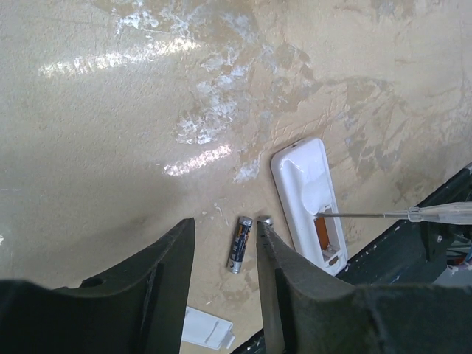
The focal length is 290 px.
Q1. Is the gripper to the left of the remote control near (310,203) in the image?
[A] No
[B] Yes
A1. B

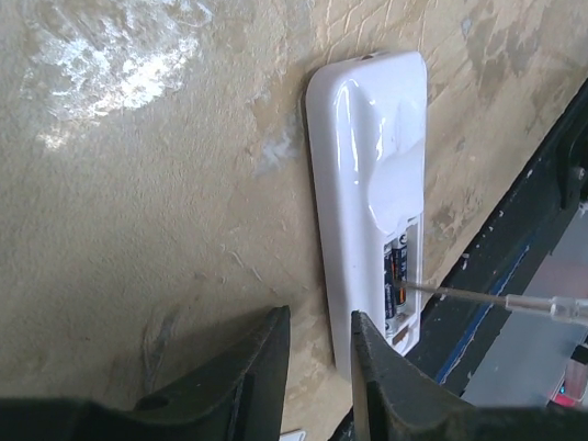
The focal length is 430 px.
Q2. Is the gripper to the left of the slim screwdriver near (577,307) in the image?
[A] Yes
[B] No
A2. A

